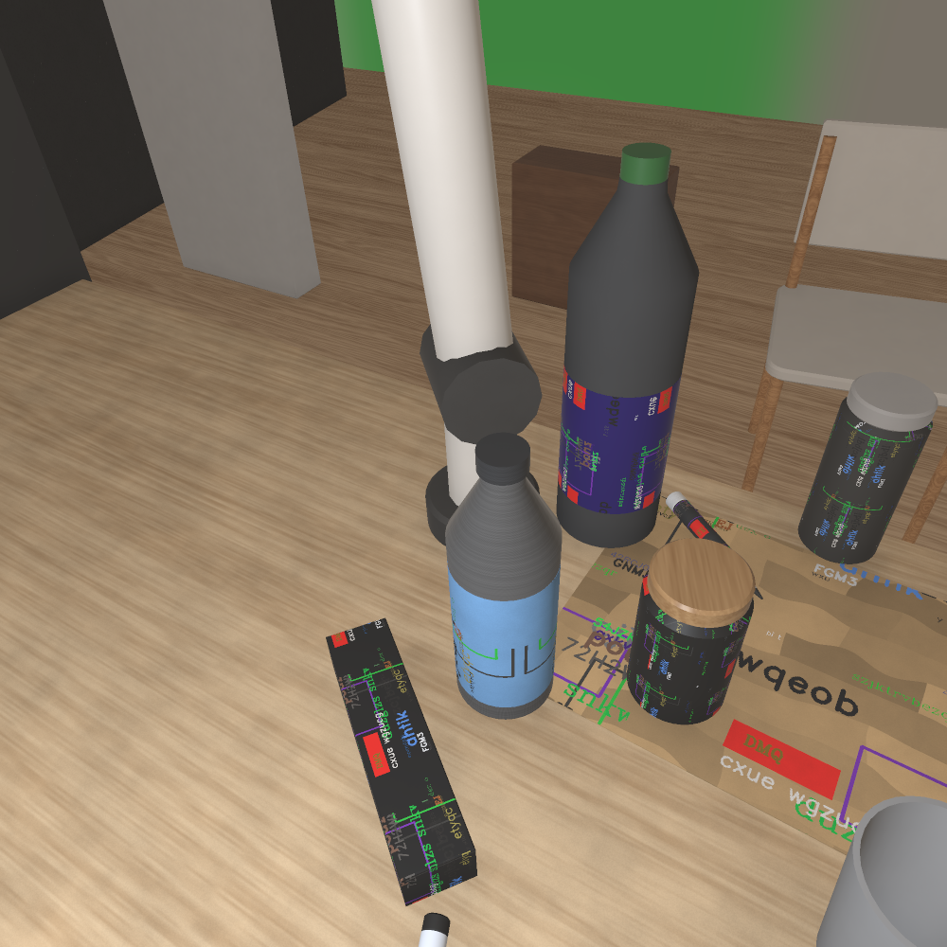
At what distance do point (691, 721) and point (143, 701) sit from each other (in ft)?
1.26

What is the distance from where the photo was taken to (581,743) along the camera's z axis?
508mm

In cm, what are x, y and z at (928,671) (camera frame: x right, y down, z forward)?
(32.4, 14.1, 54.0)

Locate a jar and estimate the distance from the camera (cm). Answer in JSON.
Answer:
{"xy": [689, 629], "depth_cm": 44.9}

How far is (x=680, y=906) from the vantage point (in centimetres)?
43.1

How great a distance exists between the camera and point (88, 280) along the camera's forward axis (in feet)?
3.52

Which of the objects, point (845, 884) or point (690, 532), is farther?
point (690, 532)

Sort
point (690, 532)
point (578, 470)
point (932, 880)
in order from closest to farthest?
point (932, 880) < point (578, 470) < point (690, 532)

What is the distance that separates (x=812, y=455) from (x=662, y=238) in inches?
71.96

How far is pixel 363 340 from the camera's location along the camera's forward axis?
8.726ft

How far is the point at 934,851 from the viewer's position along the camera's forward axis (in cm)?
37.5

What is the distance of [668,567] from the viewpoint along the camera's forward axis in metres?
0.46

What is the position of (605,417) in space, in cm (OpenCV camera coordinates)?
(9.7, -4.1, 55.4)

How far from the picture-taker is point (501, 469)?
40.0 cm

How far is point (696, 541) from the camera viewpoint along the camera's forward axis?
1.572ft

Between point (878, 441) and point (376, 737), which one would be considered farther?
point (878, 441)

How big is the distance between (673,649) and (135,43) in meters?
2.91

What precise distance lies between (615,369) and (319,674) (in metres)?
0.31
